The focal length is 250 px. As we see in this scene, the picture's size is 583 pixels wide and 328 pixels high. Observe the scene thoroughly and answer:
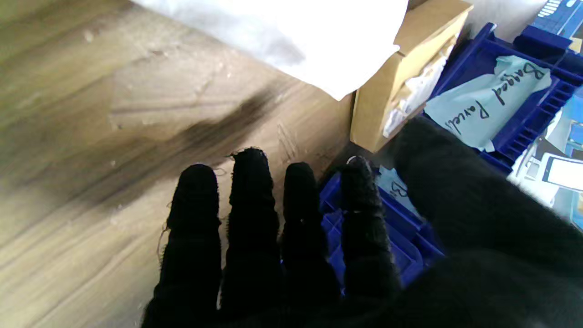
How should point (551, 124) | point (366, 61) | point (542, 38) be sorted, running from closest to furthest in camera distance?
1. point (366, 61)
2. point (542, 38)
3. point (551, 124)

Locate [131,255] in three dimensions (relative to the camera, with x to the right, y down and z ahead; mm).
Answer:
(-98, 56, 148)

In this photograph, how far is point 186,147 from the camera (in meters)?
0.13

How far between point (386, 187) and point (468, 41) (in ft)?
0.76

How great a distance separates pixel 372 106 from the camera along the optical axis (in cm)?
21.2

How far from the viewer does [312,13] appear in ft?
0.40

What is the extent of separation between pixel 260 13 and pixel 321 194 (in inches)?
7.95

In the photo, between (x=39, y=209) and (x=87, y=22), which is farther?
(x=39, y=209)

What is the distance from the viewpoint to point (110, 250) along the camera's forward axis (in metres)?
0.13

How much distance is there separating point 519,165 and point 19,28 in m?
0.76

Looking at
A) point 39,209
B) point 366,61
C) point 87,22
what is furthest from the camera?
point 366,61

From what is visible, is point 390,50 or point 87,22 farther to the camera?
point 390,50

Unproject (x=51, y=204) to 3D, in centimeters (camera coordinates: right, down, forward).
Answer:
(-9.7, 1.7, 9.8)

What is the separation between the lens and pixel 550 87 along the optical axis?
28.5cm

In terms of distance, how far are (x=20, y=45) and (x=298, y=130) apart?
0.15 m

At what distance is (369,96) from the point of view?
0.21 meters

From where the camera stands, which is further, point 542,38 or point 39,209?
point 542,38

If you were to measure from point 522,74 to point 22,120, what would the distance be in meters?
0.44

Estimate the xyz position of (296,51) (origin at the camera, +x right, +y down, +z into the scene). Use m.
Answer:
(0.001, -0.059, 0.134)

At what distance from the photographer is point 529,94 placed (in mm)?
299

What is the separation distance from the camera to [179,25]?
0.299 feet

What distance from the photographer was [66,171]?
3.72 inches

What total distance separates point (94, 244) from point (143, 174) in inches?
1.79
